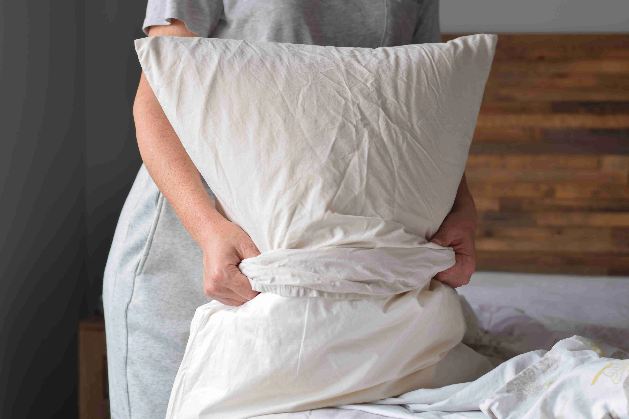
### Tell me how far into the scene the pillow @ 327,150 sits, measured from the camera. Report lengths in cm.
98.7 cm

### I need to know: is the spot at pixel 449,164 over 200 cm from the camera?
No

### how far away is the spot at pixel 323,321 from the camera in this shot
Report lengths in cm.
95.6 cm

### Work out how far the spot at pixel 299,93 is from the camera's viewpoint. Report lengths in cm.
100.8 cm

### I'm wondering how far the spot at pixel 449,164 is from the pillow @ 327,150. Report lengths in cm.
19.0 cm

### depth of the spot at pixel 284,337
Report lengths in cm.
95.6 cm

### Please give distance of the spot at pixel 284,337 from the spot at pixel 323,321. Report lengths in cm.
5.4 cm

